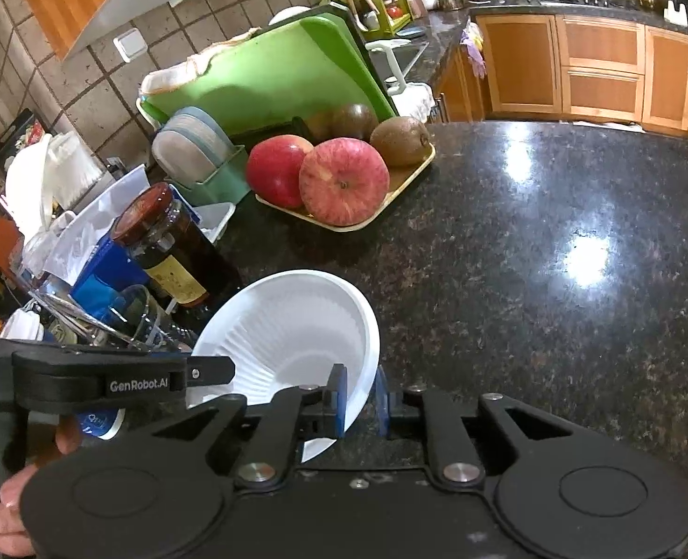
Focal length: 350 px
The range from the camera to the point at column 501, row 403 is 8 centimetres.
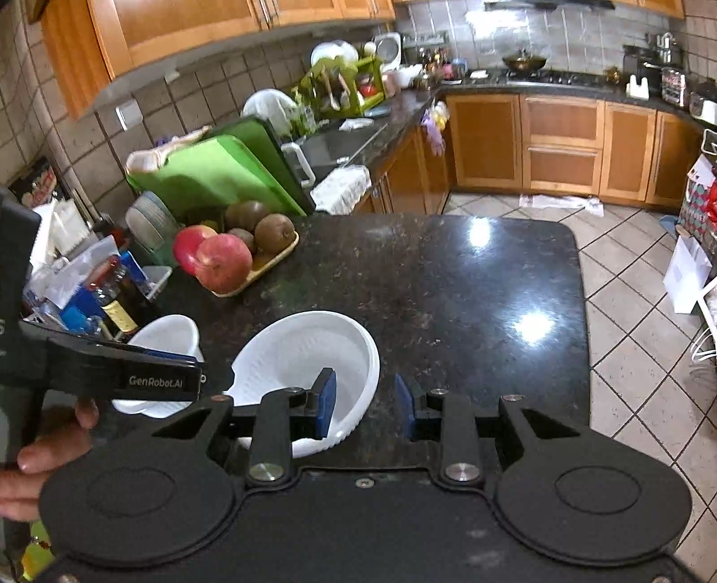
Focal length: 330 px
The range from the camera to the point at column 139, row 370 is 13 centimetres.
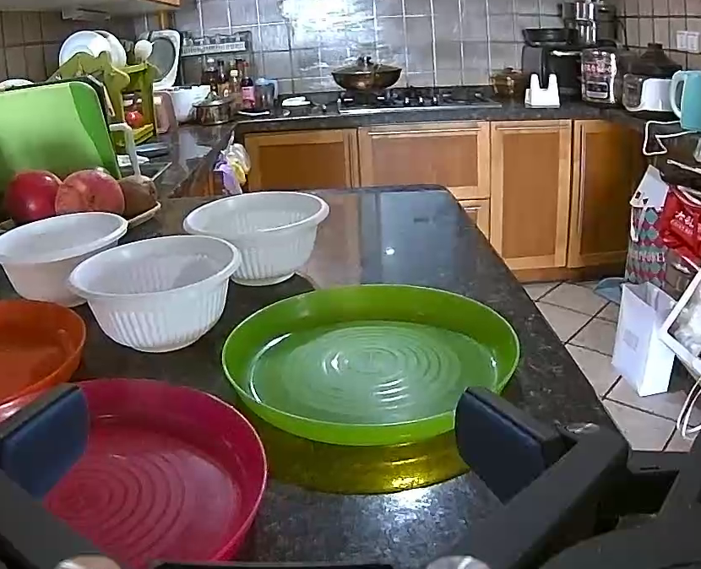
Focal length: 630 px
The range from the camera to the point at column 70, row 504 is 28 centimetres.
